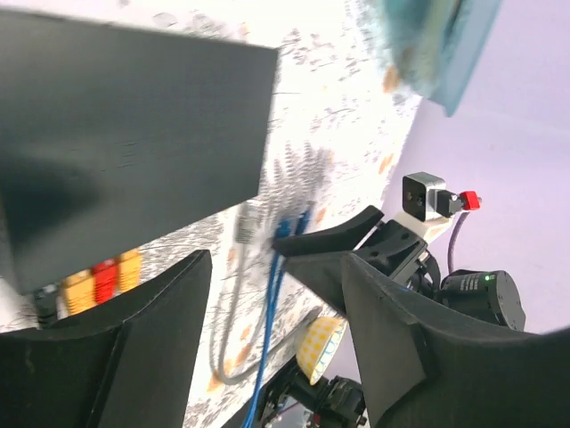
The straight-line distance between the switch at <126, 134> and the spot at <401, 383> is 0.135m.
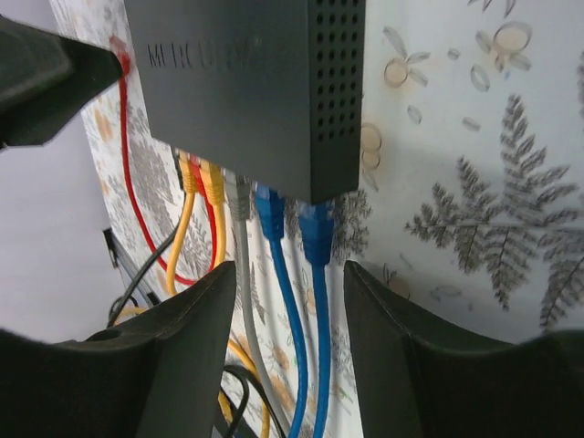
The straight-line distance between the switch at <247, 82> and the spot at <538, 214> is 0.105m.
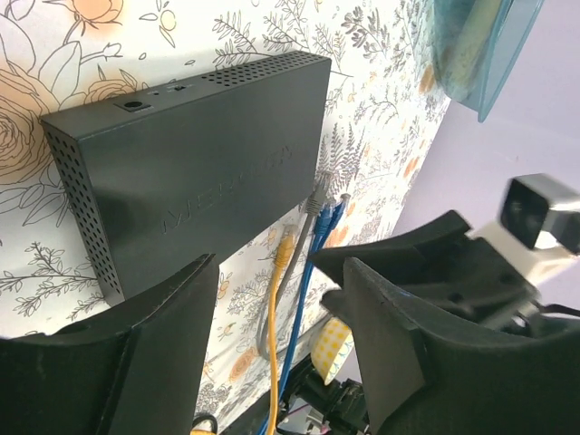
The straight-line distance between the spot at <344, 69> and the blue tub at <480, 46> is 0.267m.
